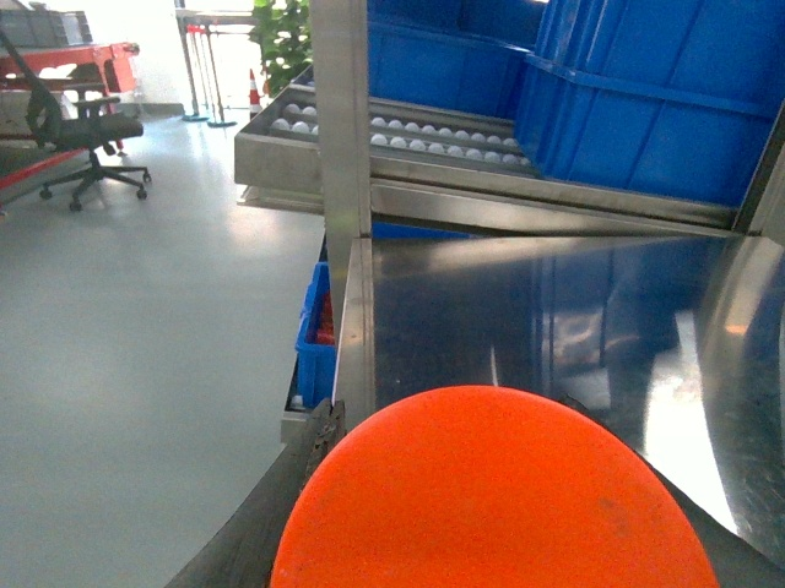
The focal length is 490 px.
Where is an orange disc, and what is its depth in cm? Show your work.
Location: (491, 496)
Opposite edges: (306, 486), (665, 486)
Apparent size = 665 - 306 = 359 px
Physical size ≈ 5.1 cm
Distance = focal length × physical size / apparent size = 490 × 5.1 / 359 = 7.0 cm
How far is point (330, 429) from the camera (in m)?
0.09
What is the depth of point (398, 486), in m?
0.07
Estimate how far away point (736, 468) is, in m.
0.36
